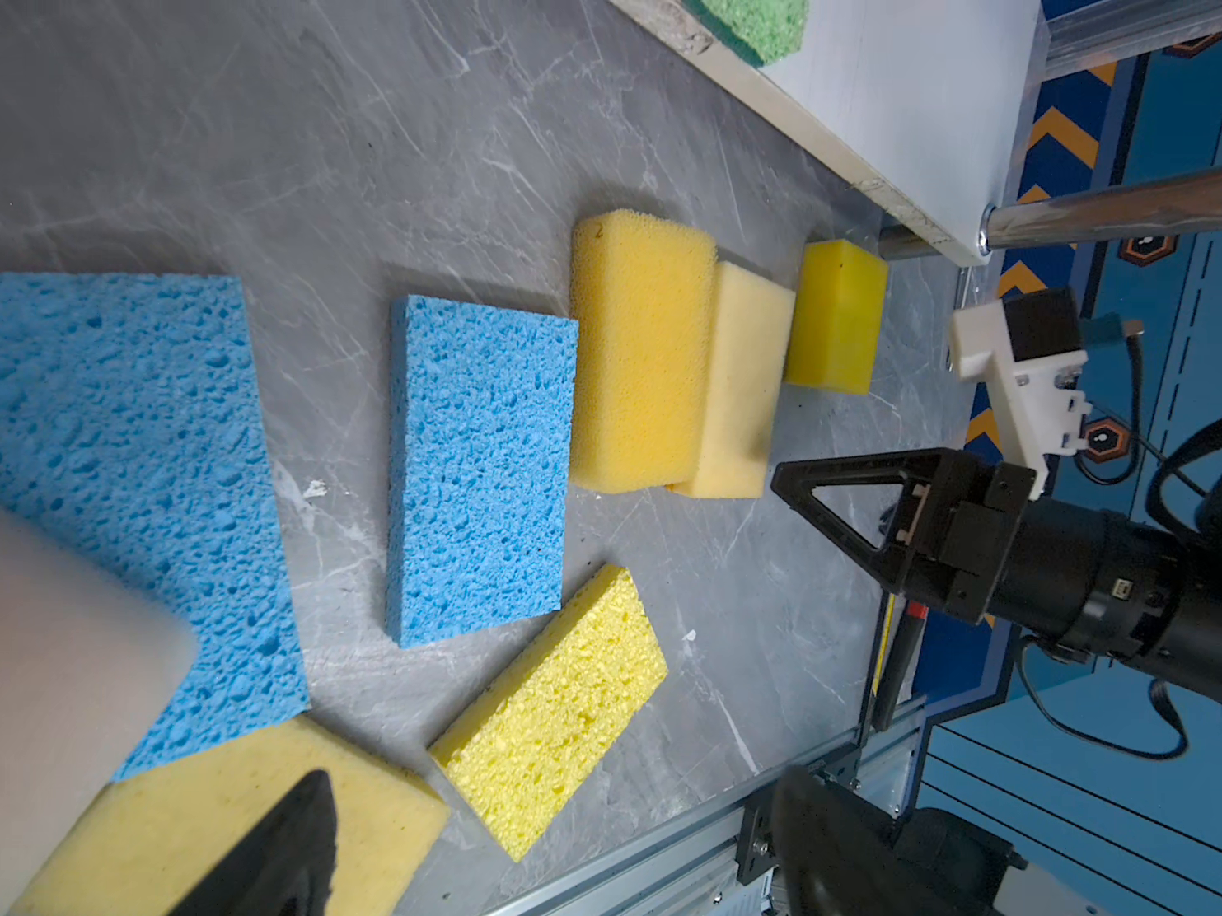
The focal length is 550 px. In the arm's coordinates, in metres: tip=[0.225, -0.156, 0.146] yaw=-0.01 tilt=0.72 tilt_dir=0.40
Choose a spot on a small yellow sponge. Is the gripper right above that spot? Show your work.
Small yellow sponge: at (536, 732)
Where the gripper would land: (310, 576)
Error right in the image: about 0.088 m
Error up in the image: about -0.087 m
Image right, in the arm's axes = (cos(yaw), sin(yaw)) = (cos(-0.01), sin(-0.01)) = (1.000, -0.010)
Image up, in the arm's axes = (-sin(yaw), cos(yaw)) = (0.010, 1.000)
Move = error right * image right + error up * image up = 0.088 * (1.000, -0.010) + (-0.087) * (0.010, 1.000) = (0.087, -0.088) m
New position = tip + move = (0.225, -0.156) + (0.087, -0.088) = (0.312, -0.244) m
Distance to move = sqrt(0.087^2 + (-0.088)^2) = 0.124 m
Lined up (within 0.02 m)? 0.124 >= 0.02, so no
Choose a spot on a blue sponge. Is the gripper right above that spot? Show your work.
Blue sponge: at (480, 365)
Where the gripper would land: (310, 576)
Error right in the image: about 0.060 m
Error up in the image: about 0.069 m
Image right, in the arm's axes = (cos(yaw), sin(yaw)) = (cos(-0.01), sin(-0.01)) = (1.000, -0.010)
Image up, in the arm's axes = (-sin(yaw), cos(yaw)) = (0.010, 1.000)
Move = error right * image right + error up * image up = 0.060 * (1.000, -0.010) + 0.069 * (0.010, 1.000) = (0.061, 0.068) m
New position = tip + move = (0.225, -0.156) + (0.061, 0.068) = (0.286, -0.088) m
Distance to move = sqrt(0.061^2 + 0.068^2) = 0.091 m
Lined up (within 0.02 m)? 0.091 >= 0.02, so no
